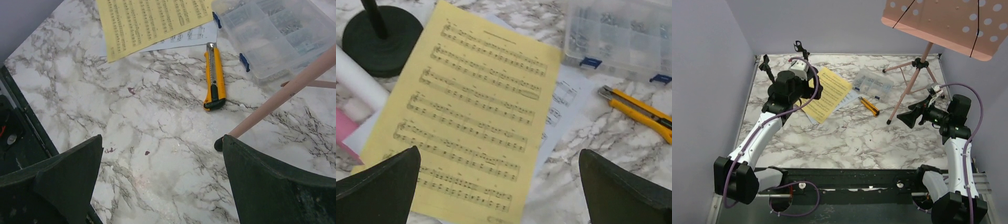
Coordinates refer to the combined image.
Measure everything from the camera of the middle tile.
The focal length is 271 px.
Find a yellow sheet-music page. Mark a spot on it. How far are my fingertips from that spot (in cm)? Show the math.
Where the fingertips would meet: at (499, 155), depth ≈ 14.9 cm
Yellow sheet-music page: at (471, 114), depth ≈ 37.4 cm
Forward = object depth − fingertip depth = 37.4 − 14.9 = 22.5 cm
Right of the fingertips ≈ -4.8 cm
Down from the fingertips ≈ -2.8 cm
Straight-line distance = √(forward² + right² + down²) = √(22.5² + (-4.8)² + (-2.8)²) = 23.2 cm
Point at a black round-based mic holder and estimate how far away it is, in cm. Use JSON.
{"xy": [380, 41], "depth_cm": 37.8}
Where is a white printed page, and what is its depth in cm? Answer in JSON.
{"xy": [564, 101], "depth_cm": 41.5}
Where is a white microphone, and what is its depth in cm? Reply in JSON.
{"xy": [336, 62], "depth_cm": 34.1}
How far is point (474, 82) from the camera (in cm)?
39.1
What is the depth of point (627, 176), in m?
0.102
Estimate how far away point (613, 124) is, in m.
0.416
